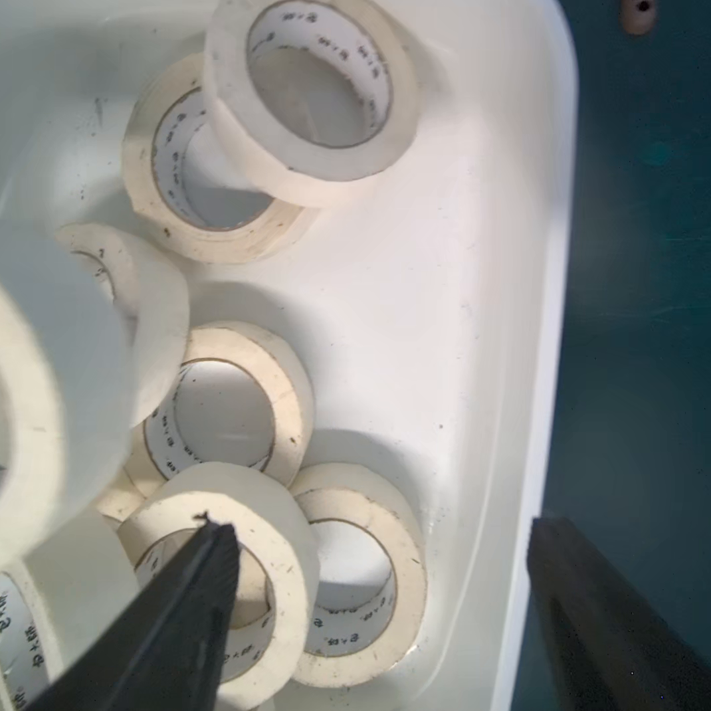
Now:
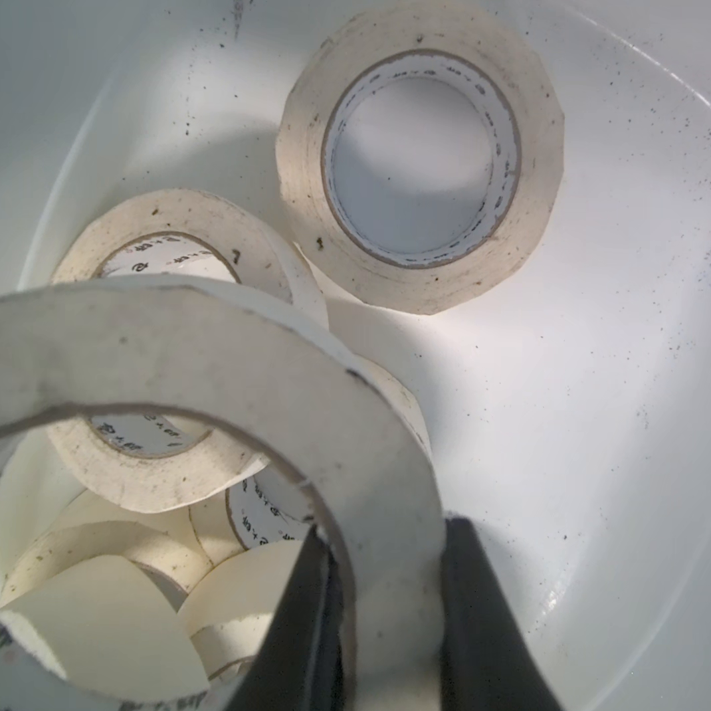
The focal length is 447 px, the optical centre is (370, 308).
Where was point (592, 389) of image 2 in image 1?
[423, 304]
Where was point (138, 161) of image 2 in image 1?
[55, 224]
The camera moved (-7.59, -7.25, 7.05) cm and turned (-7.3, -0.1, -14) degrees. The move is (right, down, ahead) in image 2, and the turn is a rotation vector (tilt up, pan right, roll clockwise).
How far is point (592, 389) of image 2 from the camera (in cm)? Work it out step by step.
Match in image 1: (423, 304)
Lens distortion: small
Without the rotation = (423, 304) rotated by (7.3, 0.1, 14) degrees = (431, 260)
Shift in x = 431 - 592 = -161 px
Pixels from centre = 431 - 370 = 61 px
Depth = (focal length * move right - pixels from centre * move ahead) / shift = (447 * (-7.59) - 61 * 7.05) / (-161) = (-3392.73 - 430.05) / (-161) = -3822.78 / (-161) = 23.7 cm
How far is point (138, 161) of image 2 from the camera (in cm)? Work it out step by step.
Match in image 1: (55, 224)
Lens distortion: small, but non-square pixels can throw off triangulation
Depth ~ 21.0 cm
